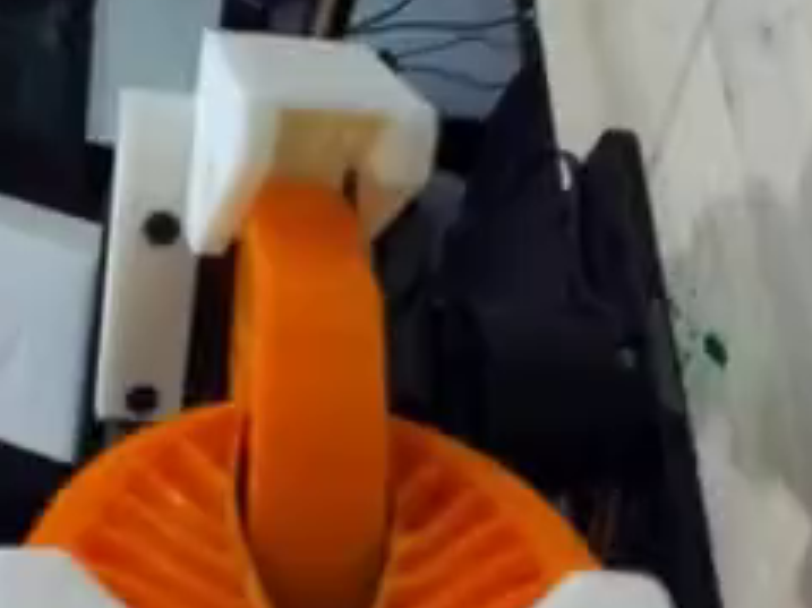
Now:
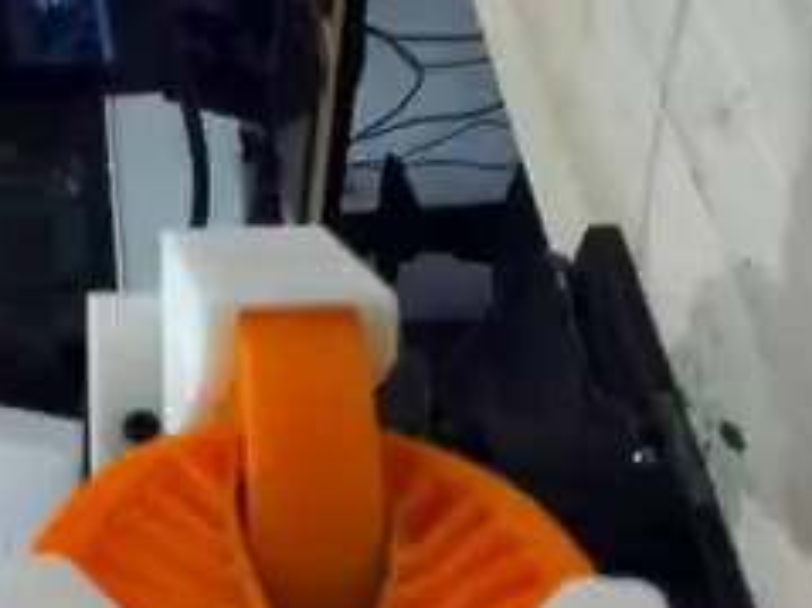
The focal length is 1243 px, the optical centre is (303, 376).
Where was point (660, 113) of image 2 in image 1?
[701, 26]
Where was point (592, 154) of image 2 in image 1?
[622, 57]
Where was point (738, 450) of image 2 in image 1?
[719, 362]
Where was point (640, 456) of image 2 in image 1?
[620, 356]
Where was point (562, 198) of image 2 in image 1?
[580, 99]
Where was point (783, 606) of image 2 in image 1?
[732, 518]
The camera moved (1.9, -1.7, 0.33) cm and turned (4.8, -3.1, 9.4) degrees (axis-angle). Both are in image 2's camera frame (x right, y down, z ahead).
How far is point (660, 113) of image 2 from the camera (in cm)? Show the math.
In image 1: (701, 26)
Lens distortion: small
Corrected for the turn = (701, 26) rotated by (-4.8, 3.1, -9.4) degrees = (712, 66)
Disparity in x = 712 − 660 = 52 px
Pixels from centre = 712 − 303 = 409 px
Depth = (focal length × move right − pixels from centre × move ahead) / disparity = (1243 × 1.9 − 409 × 0.33) / 52 = (2361.7 − 134.97) / 52 = 2226.73 / 52 = 42.8 cm
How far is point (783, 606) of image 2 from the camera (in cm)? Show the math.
In image 1: (732, 518)
Lens distortion: small
Corrected for the turn = (732, 518) rotated by (-4.8, 3.1, -9.4) degrees = (841, 548)
Disparity in x = 841 − 783 = 58 px
Pixels from centre = 841 − 303 = 538 px
Depth = (focal length × move right − pixels from centre × move ahead) / disparity = (1243 × 1.9 − 538 × 0.33) / 58 = (2361.7 − 177.54) / 58 = 2184.16 / 58 = 37.7 cm
